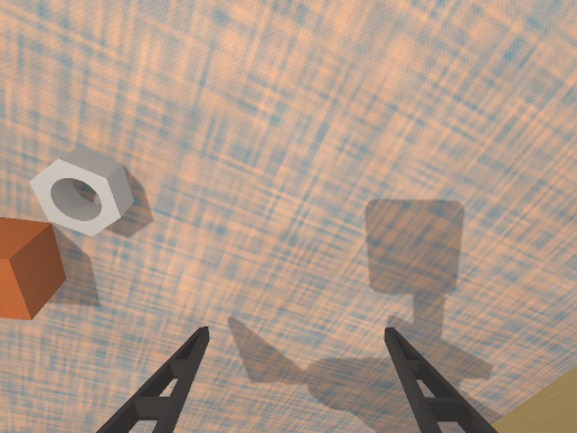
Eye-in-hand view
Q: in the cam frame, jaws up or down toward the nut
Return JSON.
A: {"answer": "up"}
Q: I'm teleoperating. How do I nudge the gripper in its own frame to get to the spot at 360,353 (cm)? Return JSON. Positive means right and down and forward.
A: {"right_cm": 3.7, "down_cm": 3.6, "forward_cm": 3.2}
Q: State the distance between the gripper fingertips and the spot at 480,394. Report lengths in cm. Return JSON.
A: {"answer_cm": 15.3}
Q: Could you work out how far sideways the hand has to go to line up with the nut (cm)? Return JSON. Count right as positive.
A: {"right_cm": -8.4}
